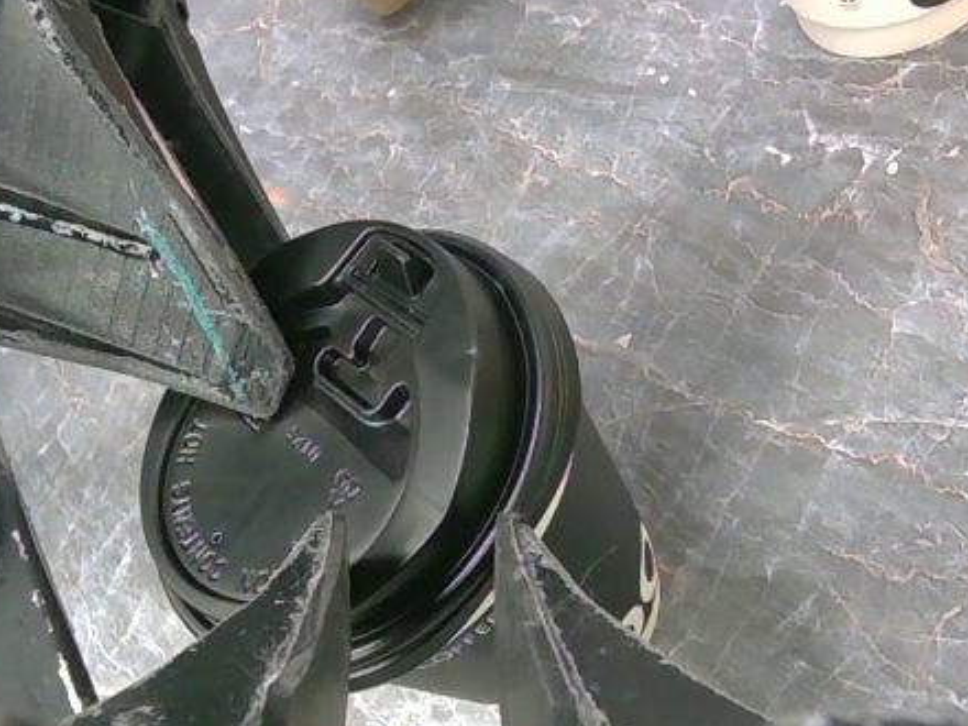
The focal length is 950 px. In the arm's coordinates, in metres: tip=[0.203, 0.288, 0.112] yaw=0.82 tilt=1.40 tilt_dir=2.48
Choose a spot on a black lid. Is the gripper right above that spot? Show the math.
Black lid: at (386, 445)
Going straight down, the gripper lands at: (427, 543)
Gap right in the picture ≈ -0.009 m
Gap up in the picture ≈ 0.020 m
Picture right, in the arm's axes = (cos(yaw), sin(yaw)) = (cos(0.82), sin(0.82)) = (0.682, 0.731)
Picture up, in the arm's axes = (-sin(yaw), cos(yaw)) = (-0.731, 0.682)
Move = gap right × picture right + gap up × picture up = -0.009 × (0.682, 0.731) + 0.020 × (-0.731, 0.682) = (-0.021, 0.007) m
New position = tip + move = (0.203, 0.288) + (-0.021, 0.007) = (0.182, 0.295) m
Length of the move = √((-0.021)² + 0.007²) = 0.022 m
Lined up (within 0.02 m)? 0.022 ≥ 0.02, so no
